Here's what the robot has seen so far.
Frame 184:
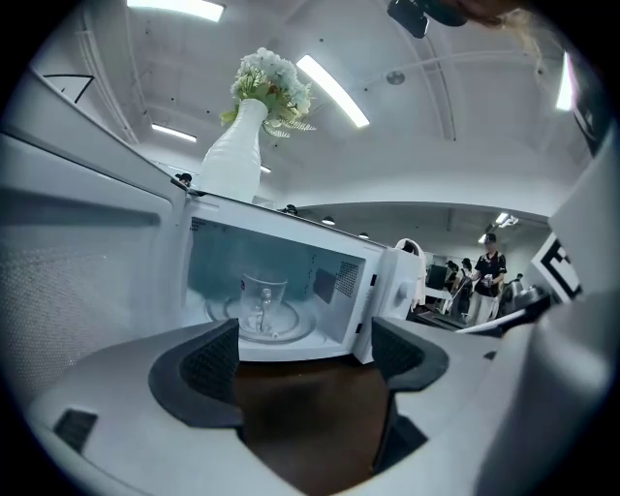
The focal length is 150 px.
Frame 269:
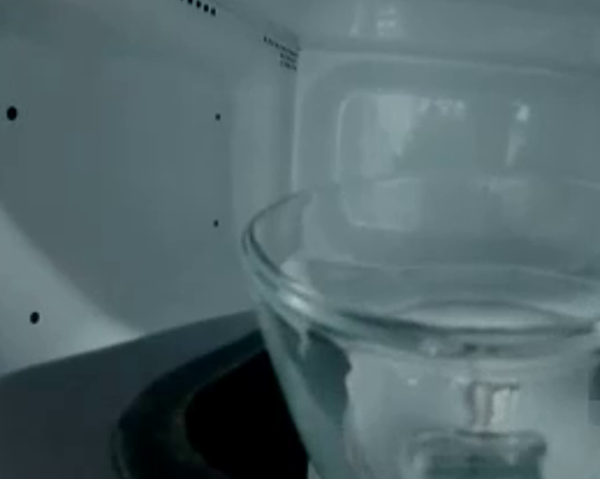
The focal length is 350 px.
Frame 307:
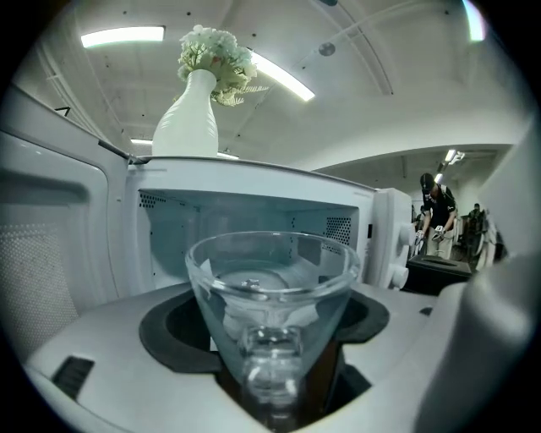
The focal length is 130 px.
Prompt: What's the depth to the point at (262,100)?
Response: Close to 8.0 feet.

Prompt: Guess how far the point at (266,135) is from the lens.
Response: The camera is 13.0 feet from the point at (266,135).

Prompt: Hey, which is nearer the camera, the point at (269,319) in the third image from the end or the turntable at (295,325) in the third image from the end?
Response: I'd say the point at (269,319) in the third image from the end.

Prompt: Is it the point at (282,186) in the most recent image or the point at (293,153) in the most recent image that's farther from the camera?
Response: Looks like the point at (293,153) in the most recent image.

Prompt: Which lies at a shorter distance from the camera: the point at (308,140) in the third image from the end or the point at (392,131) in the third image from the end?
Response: the point at (392,131) in the third image from the end

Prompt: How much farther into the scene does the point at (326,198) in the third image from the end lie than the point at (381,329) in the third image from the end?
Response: Around 12.3 feet, I think.

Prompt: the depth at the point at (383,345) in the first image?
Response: Estimated at 0.2 feet.

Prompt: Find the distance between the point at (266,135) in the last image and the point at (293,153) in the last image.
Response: ~4.2 feet

